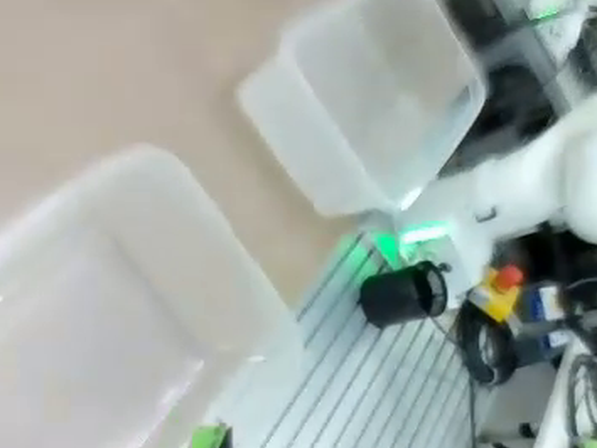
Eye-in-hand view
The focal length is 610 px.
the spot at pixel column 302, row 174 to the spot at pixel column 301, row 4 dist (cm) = 24.9
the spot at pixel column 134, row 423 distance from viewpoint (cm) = 45.6
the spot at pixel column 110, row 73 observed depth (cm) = 53.6
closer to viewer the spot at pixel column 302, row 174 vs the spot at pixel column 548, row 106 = spot at pixel column 302, row 174
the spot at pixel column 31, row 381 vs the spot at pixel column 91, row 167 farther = spot at pixel column 91, row 167
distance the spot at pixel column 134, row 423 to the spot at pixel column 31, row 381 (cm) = 9.1
